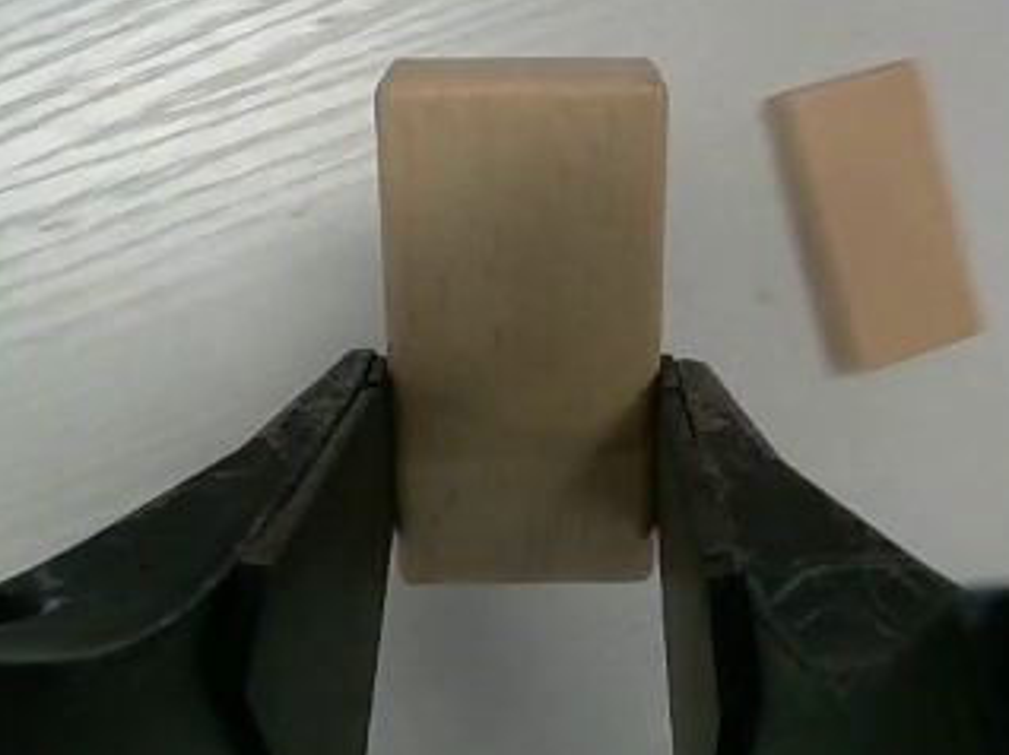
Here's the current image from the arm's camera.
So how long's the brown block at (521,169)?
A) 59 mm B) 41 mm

A) 59 mm

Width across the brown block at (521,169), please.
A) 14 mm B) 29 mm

B) 29 mm

